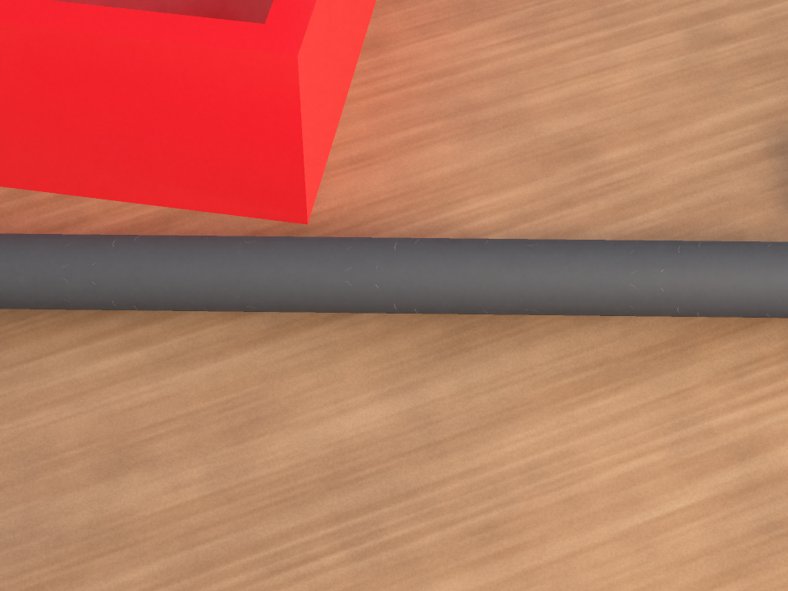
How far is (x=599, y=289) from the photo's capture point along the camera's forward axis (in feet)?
1.975

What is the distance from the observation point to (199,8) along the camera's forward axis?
728mm

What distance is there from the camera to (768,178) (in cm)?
66.5

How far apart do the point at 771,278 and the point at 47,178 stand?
25.1cm

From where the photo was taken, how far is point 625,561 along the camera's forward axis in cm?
55.3

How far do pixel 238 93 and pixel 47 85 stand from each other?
66mm

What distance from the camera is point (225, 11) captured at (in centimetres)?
72.7

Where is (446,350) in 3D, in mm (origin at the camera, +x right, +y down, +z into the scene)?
(17, 18, 610)

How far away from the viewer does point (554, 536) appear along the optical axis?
56.0 cm

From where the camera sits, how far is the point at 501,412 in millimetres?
593

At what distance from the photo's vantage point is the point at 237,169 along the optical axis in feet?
2.092

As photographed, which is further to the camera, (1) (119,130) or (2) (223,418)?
(1) (119,130)

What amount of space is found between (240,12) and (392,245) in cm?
16.2

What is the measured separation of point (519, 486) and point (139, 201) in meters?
0.178

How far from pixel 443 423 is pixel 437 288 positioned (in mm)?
44

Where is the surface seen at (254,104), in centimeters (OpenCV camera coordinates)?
(-4.6, -6.2, 61.5)

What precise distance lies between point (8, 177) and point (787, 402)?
278 millimetres

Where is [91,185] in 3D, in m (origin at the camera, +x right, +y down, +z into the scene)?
(-0.105, -0.038, 0.656)

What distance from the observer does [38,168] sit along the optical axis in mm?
655
